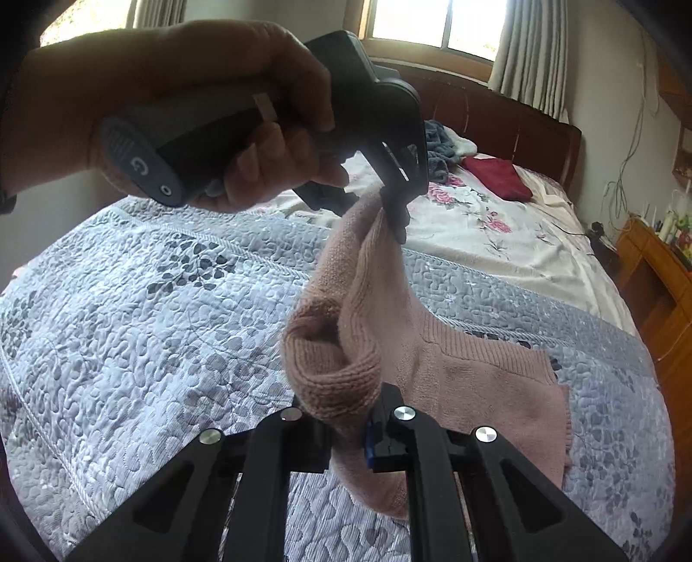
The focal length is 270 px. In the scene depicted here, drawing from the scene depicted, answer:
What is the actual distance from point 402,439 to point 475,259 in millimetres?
547

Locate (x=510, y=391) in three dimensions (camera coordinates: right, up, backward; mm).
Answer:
(220, -129, -290)

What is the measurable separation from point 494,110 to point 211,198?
5.796 ft

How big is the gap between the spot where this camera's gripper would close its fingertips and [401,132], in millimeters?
141

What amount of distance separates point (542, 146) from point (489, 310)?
149.5 centimetres

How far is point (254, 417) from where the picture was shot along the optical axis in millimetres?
259

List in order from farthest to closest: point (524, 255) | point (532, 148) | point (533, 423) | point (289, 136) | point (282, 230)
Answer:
point (532, 148) → point (524, 255) → point (282, 230) → point (533, 423) → point (289, 136)

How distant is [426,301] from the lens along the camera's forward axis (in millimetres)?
462

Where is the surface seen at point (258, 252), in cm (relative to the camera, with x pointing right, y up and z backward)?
(-16.4, 8.0, -47.7)

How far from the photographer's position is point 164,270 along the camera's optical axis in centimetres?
39.9

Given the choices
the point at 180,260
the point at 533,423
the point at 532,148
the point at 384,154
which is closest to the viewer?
the point at 384,154

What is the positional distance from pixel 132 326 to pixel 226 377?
7.20 inches

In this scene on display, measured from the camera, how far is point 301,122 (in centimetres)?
10.3

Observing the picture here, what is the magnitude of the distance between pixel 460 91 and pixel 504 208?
3.253ft

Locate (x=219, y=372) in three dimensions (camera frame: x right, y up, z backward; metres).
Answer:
(-0.154, -0.095, -0.288)

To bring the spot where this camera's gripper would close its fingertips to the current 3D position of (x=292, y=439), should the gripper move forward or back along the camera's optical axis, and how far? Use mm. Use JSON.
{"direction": "back", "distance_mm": 55}

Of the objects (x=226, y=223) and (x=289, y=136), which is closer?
(x=289, y=136)

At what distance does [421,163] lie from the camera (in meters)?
0.16

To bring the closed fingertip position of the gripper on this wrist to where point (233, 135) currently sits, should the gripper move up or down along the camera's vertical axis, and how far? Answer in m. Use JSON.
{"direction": "up", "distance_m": 0.093}

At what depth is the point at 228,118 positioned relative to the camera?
0.07 metres

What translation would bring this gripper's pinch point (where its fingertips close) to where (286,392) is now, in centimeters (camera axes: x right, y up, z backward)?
(-7.1, -7.8, -16.3)

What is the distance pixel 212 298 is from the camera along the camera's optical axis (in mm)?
381

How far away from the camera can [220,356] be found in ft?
1.00

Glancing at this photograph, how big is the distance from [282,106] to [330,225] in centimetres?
48.4

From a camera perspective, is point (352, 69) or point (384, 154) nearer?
point (352, 69)

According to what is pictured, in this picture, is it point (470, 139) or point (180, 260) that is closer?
point (180, 260)

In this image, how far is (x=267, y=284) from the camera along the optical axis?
436mm
